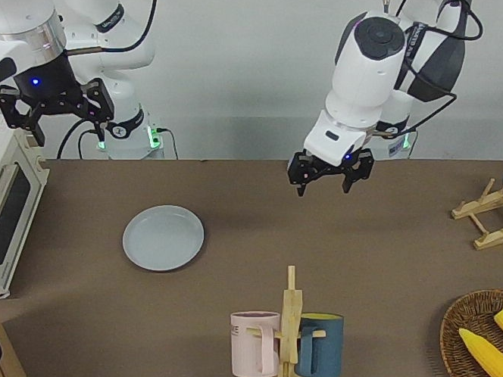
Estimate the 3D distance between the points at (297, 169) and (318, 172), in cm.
4.2
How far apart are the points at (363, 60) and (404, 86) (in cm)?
12.9
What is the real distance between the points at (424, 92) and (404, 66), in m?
0.051
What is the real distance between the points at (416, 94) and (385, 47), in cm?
13.3
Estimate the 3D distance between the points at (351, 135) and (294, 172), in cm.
14.8
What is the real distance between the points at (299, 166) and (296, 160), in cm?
1.4
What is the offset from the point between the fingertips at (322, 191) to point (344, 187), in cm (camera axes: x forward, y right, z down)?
0.0, 4.3, -0.7
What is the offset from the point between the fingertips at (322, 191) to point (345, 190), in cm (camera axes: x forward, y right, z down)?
-0.4, 4.4, -0.1
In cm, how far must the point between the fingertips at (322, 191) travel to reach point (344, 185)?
4.4
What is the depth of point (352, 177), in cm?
86.5
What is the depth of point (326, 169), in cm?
81.7
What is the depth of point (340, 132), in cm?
70.8
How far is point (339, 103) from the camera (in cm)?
68.0
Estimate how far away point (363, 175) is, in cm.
86.5
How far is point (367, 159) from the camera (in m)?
0.827
